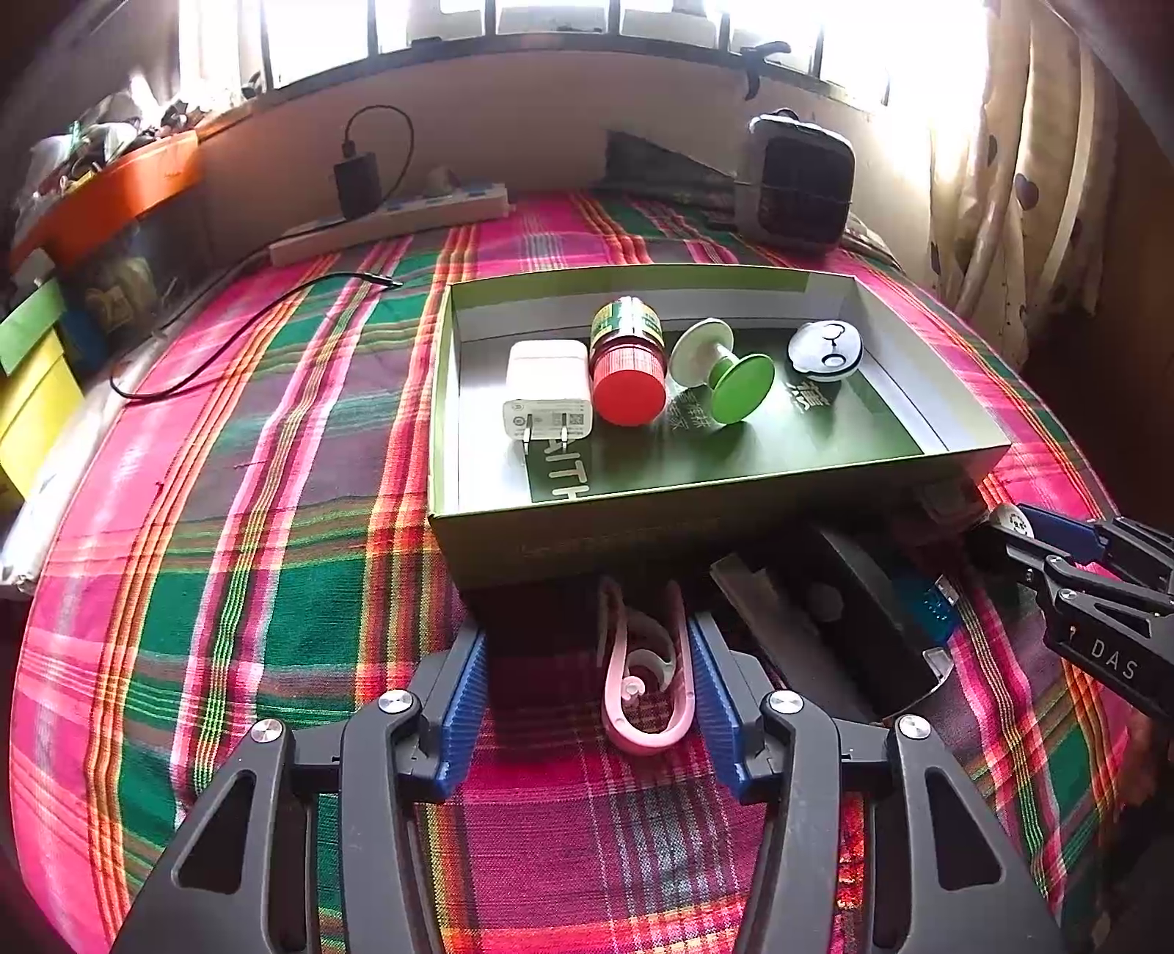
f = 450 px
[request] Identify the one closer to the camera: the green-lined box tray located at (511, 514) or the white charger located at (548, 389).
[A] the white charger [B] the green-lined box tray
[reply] B
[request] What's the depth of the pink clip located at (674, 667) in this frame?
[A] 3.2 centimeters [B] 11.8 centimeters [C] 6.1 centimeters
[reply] B
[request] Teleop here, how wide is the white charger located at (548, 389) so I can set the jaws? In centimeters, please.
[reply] 3.0 centimeters.
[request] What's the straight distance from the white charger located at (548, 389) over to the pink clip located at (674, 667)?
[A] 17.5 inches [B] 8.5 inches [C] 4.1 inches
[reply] C
